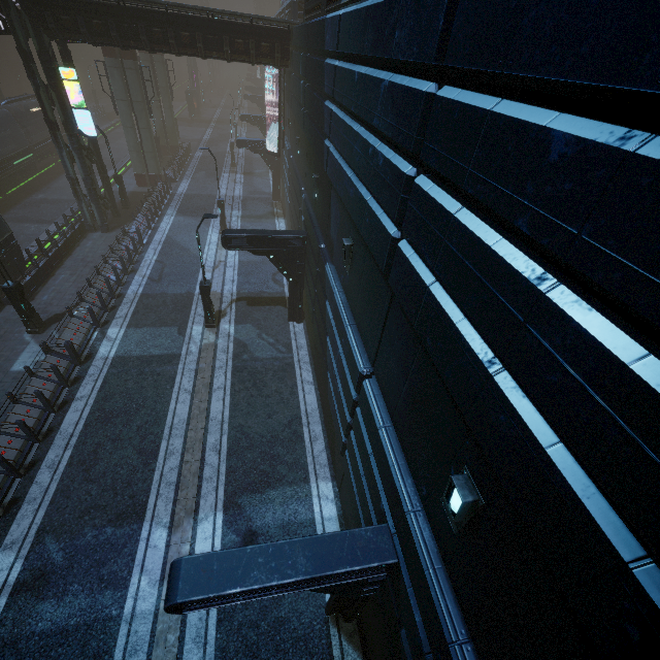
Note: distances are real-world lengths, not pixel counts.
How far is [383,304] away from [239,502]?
8.21 m

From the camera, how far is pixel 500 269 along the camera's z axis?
2.90 meters

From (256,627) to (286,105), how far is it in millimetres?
28410

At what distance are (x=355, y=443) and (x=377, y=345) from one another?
2.78 metres

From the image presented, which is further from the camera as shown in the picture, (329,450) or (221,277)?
(221,277)

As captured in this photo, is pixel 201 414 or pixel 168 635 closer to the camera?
pixel 168 635

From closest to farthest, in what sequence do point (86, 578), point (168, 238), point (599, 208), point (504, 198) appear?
point (599, 208) → point (504, 198) → point (86, 578) → point (168, 238)

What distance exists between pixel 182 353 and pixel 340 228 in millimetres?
9876

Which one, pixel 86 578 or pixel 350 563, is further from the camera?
pixel 86 578

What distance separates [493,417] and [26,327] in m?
19.0

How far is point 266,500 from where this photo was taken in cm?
1058

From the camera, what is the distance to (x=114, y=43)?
55.7 ft

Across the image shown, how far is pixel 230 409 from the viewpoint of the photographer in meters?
13.0

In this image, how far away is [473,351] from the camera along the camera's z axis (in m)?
3.31

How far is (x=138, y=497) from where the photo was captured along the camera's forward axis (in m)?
10.3

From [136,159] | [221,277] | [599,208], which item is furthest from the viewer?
[136,159]

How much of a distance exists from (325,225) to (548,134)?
9534 mm

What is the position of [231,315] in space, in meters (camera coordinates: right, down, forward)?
(-5.21, -0.79, 17.47)

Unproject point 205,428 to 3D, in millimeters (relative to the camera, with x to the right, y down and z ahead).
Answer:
(-4636, 3675, 12312)

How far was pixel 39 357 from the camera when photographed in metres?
12.8

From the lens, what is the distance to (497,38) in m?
2.83

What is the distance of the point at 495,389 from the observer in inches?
119

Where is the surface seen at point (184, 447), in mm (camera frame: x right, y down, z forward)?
(-5165, 4143, 11680)
